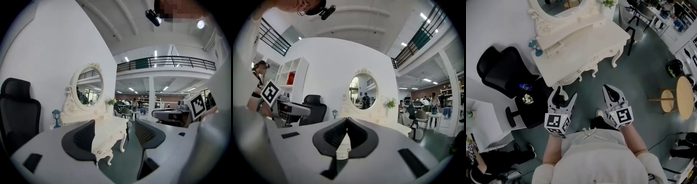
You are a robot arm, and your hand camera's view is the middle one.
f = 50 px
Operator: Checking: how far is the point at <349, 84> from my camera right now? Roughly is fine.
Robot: 33in.
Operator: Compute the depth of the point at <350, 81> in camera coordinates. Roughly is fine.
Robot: 33in.
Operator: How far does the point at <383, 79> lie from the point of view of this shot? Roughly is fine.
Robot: 35in.
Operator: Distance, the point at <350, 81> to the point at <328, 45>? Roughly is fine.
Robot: 50in.
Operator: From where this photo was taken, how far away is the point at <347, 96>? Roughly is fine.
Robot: 32in.
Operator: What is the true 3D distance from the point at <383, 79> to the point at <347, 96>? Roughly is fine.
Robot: 28in.
